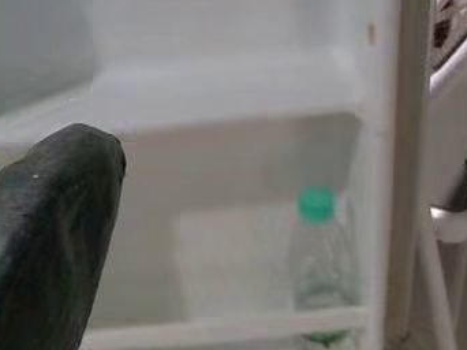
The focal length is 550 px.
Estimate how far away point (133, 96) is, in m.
0.420
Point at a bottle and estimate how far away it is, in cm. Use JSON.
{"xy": [320, 250], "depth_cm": 56.2}
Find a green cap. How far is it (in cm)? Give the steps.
Position in the image: (314, 198)
Opposite edges: (298, 205), (333, 205)
Size in pixels = 333 - 298 = 35 px
Real size ≈ 3.2 cm
Distance from the camera = focal length × real size / size in pixels = 550 × 3.2 / 35 = 50.3 cm
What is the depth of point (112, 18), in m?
0.418
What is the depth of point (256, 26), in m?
0.423
